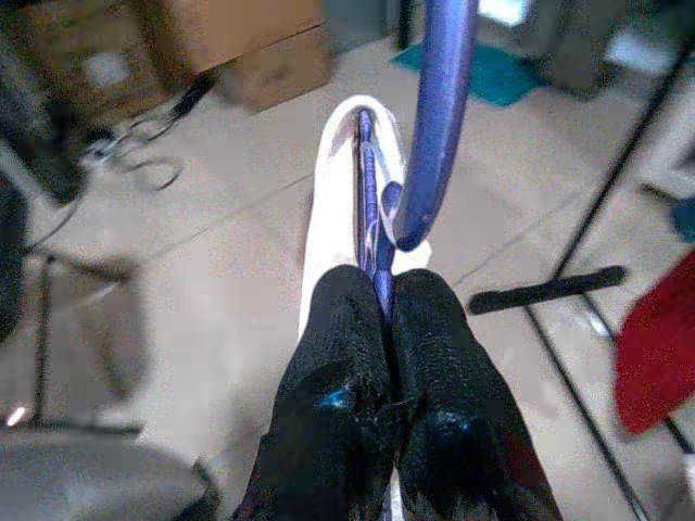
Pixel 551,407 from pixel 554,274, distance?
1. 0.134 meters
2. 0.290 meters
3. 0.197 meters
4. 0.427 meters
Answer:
2
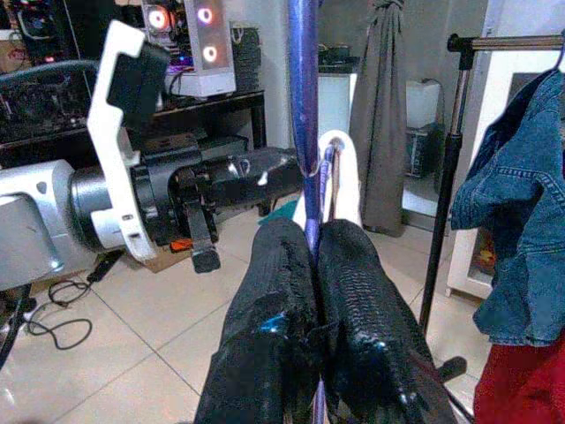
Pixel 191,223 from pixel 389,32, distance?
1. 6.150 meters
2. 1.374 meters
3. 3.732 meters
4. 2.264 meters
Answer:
2
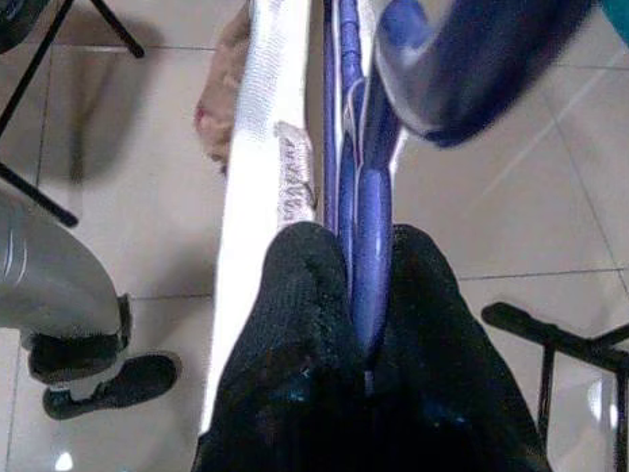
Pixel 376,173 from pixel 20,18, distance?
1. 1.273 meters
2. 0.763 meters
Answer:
2
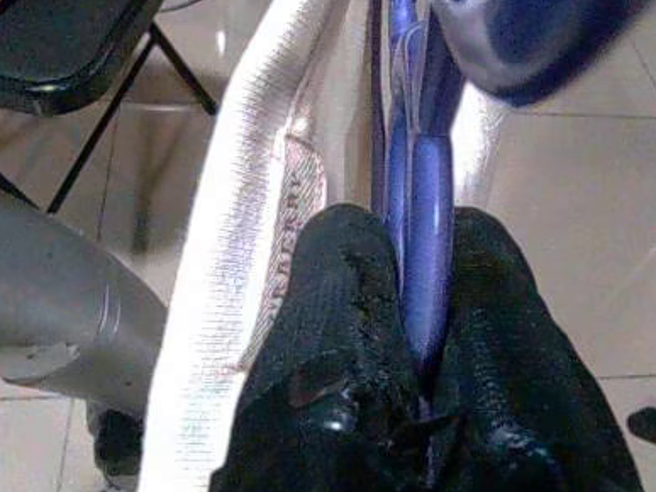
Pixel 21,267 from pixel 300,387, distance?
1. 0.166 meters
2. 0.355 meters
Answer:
2
